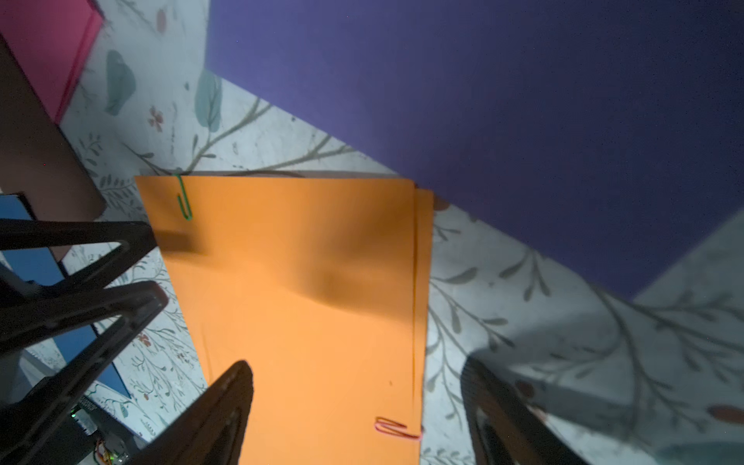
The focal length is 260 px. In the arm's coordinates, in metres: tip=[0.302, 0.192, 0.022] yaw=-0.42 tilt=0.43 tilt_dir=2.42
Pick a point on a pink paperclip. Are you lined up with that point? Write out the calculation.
Pink paperclip: at (397, 430)
Where the gripper would land: (376, 347)
Offset right in the image ≈ 0.011 m
Offset up in the image ≈ -0.042 m
Image right, in the arm's axes = (cos(yaw), sin(yaw)) = (cos(-0.42), sin(-0.42)) = (0.913, -0.408)
Image up, in the arm's axes = (-sin(yaw), cos(yaw)) = (0.408, 0.913)
Move = offset right * image right + offset up * image up = 0.011 * (0.913, -0.408) + (-0.042) * (0.408, 0.913) = (-0.007, -0.043) m
Goal = tip + move = (0.302, 0.192) + (-0.007, -0.043) = (0.295, 0.149) m
Length of the move = sqrt((-0.007)^2 + (-0.043)^2) = 0.044 m
Lined up (within 0.02 m)? 0.044 >= 0.02, so no
